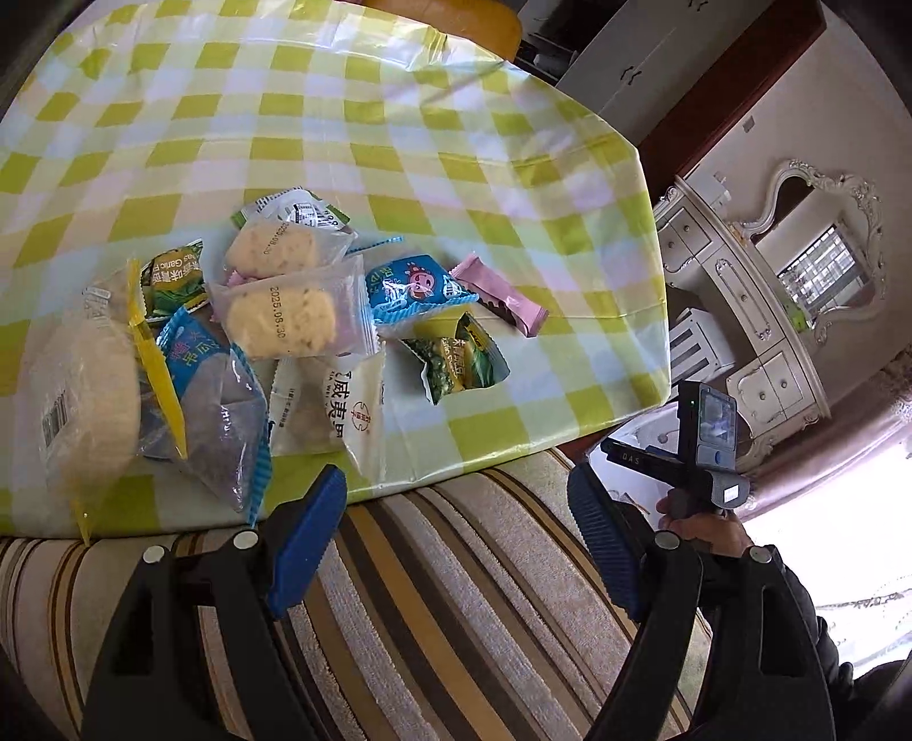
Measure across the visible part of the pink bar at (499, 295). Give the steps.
True size ~ 8.2 cm
Edge pixels: (458, 263), (540, 327)
Apparent size = sqrt((540 - 458)**2 + (327 - 263)**2) = 104 px
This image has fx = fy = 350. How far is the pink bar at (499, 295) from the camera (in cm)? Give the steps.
Depth = focal length * true size / apparent size = 350 * 8.2 / 104 = 27.6 cm
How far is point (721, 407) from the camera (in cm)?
27.8
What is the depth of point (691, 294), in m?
1.416
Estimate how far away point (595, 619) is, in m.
0.121
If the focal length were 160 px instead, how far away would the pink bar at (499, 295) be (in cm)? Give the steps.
Depth = focal length * true size / apparent size = 160 * 8.2 / 104 = 12.6 cm
